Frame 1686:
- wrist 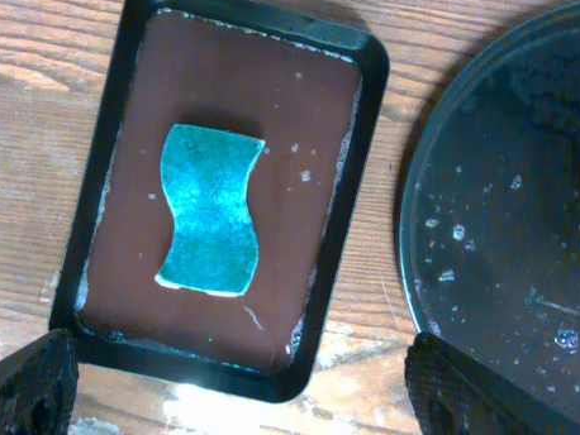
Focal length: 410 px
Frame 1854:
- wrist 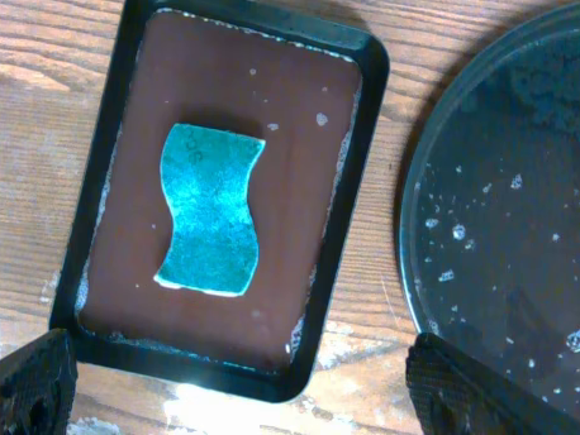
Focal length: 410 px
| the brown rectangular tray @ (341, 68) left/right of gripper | Right. |
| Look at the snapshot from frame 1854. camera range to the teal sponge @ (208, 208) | 29.3 cm. |
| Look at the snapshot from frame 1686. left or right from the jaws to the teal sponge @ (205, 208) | Left. |
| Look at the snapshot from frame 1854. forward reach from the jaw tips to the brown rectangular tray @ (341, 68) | 26.3 cm. |
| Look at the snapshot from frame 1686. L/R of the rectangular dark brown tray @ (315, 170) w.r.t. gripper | Right. |
